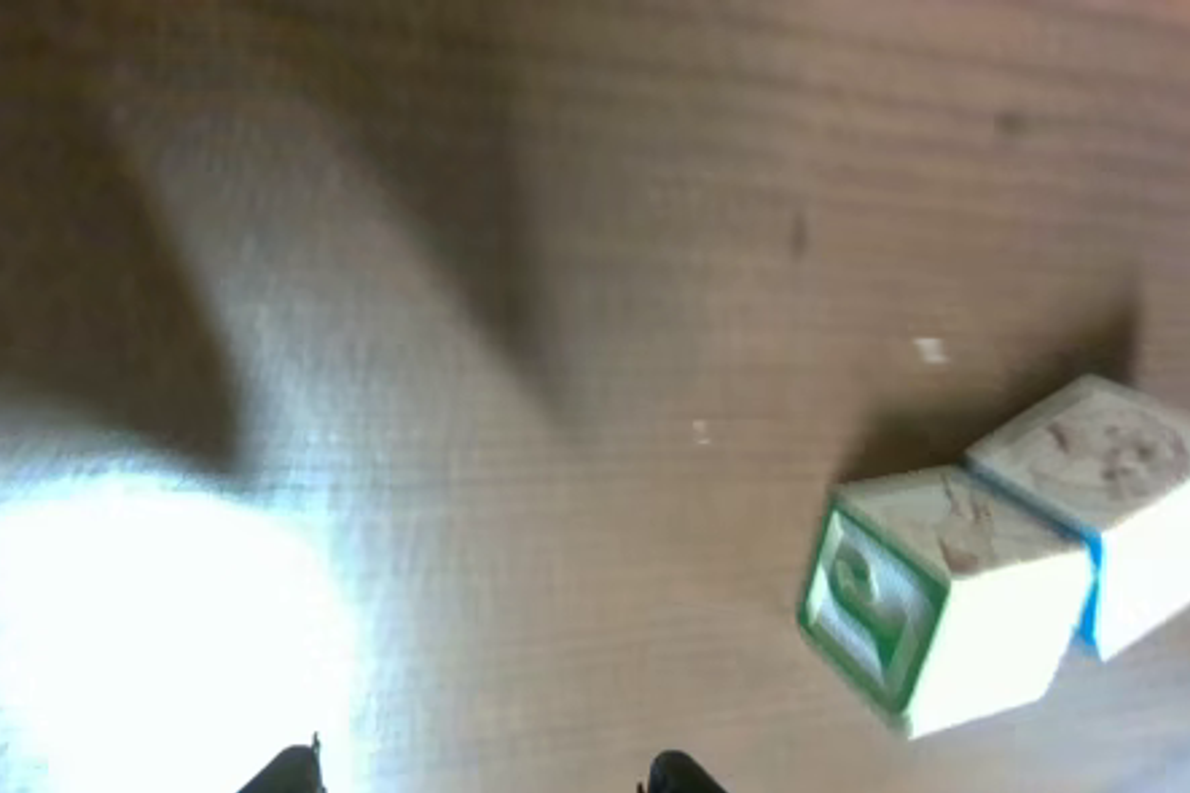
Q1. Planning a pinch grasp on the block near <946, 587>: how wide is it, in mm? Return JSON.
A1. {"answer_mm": 45}

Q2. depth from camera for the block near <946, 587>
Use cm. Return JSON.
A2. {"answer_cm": 13.0}

